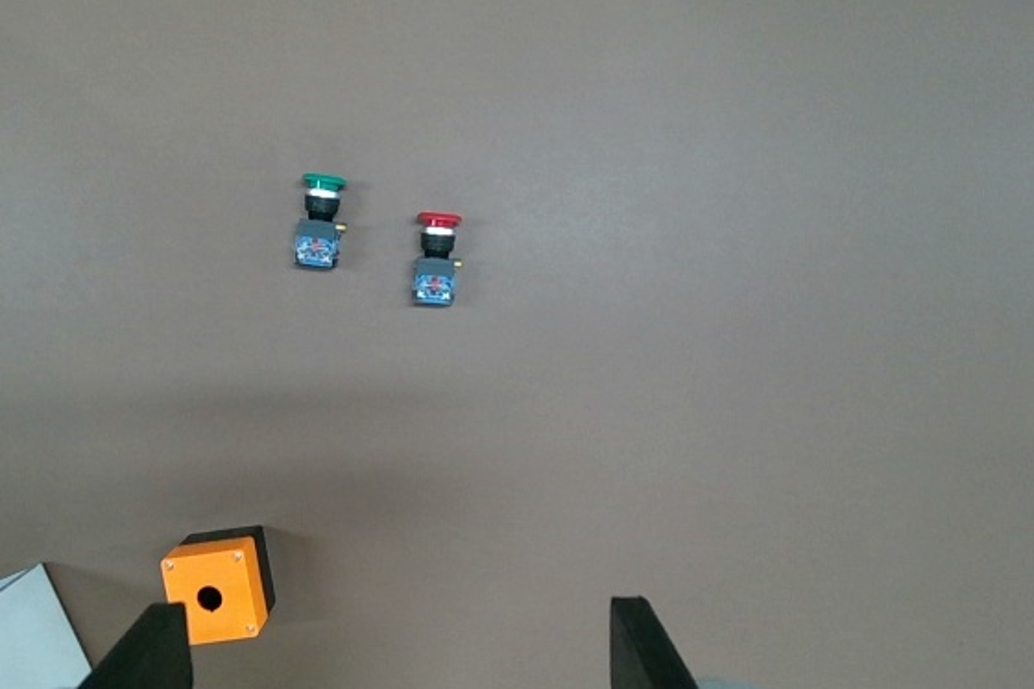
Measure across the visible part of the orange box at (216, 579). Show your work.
Actual size ≈ 9.2 cm
Opposite edges: (209, 533), (227, 639)
Size in pixels = √((227 − 209)² + (639 − 533)²) = 108 px
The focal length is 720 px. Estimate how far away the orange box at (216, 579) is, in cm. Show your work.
Depth = focal length × actual size / size in pixels = 720 × 9.2 / 108 = 61.3 cm
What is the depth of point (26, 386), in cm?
65.5
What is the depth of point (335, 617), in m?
0.676
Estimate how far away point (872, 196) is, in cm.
63.0
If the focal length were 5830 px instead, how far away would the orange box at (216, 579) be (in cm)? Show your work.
Depth = focal length × actual size / size in pixels = 5830 × 9.2 / 108 = 496.6 cm
